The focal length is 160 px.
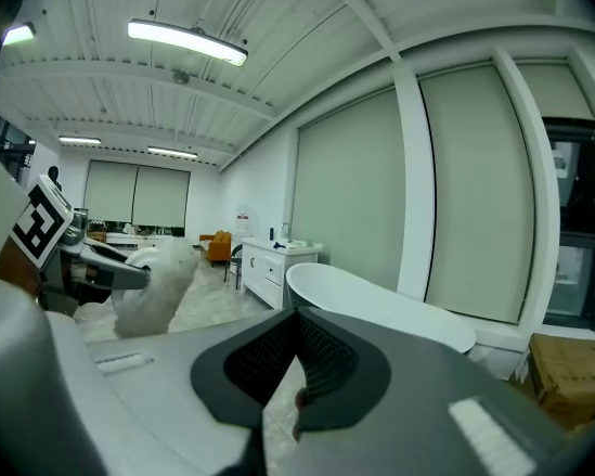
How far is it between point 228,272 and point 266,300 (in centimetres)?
157.6

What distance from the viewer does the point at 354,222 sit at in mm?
1571

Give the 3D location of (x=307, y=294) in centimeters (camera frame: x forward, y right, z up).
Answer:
(122.8, 7.4, -43.4)

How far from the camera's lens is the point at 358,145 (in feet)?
4.94

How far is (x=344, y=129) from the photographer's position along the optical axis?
162.4 cm

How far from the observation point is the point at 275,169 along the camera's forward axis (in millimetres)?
2405

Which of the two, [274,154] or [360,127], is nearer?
[360,127]

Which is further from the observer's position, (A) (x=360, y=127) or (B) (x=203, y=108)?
(B) (x=203, y=108)

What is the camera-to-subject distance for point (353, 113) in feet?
4.96

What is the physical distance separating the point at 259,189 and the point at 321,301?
2.23 meters

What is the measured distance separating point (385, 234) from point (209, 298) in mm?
2091

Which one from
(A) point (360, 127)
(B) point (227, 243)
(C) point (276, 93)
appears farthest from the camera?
(B) point (227, 243)

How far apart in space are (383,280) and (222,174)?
531.7cm

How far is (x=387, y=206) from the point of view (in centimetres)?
131.8

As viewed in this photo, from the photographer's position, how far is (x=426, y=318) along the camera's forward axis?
88.4cm

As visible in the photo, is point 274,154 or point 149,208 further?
point 149,208

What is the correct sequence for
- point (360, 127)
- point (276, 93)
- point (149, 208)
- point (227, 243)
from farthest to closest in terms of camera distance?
point (149, 208) → point (227, 243) → point (276, 93) → point (360, 127)

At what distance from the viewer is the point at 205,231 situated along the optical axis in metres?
4.96

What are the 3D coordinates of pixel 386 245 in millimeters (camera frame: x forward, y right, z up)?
(1330, 776, -72)

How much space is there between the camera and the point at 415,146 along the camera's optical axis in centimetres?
98.3

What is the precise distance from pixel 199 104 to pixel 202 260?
3152mm

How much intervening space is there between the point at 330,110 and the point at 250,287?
2.46 metres

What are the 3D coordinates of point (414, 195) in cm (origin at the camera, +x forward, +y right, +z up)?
(103.2, 86.4, 30.5)
